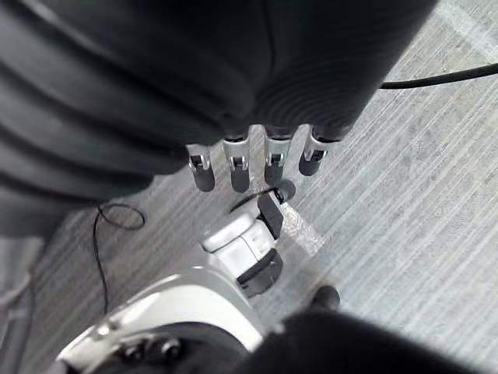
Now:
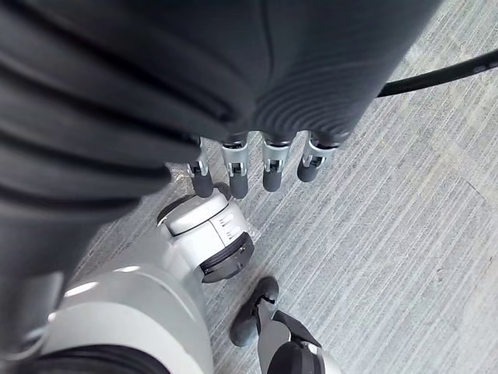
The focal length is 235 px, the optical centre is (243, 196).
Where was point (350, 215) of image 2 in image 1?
[426, 231]
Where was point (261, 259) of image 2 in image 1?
[323, 266]
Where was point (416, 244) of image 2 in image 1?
out of view
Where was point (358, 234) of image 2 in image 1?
[435, 252]
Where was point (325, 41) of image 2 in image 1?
on the gripper
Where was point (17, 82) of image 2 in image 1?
on the gripper
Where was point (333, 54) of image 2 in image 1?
on the gripper
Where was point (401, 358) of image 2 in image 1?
out of view
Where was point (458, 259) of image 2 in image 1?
out of view
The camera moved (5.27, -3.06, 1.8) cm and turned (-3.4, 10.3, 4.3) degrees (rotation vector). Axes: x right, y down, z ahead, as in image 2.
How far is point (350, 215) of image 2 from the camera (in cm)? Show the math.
Same point in image 1: (426, 231)
Lens distortion: small
Corrected for the turn = (426, 231) rotated by (3.4, -10.3, -4.3) degrees = (367, 203)
Parallax in x = 367 - 350 = 17 px
Pixels from centre = 367 - 243 = 124 px
Depth = (focal length * move right - pixels from centre * move ahead) / parallax = (235 * 5.27 - 124 * 1.8) / 17 = (1238.45 - 223.2) / 17 = 1015.25 / 17 = 59.7 cm
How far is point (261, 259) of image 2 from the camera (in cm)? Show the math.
Same point in image 1: (323, 266)
Lens distortion: small
Corrected for the turn = (323, 266) rotated by (3.4, -10.3, -4.3) degrees = (281, 244)
Parallax in x = 281 - 261 = 20 px
Pixels from centre = 281 - 243 = 38 px
Depth = (focal length * move right - pixels from centre * move ahead) / parallax = (235 * 5.27 - 38 * 1.8) / 20 = (1238.45 - 68.4) / 20 = 1170.05 / 20 = 58.5 cm
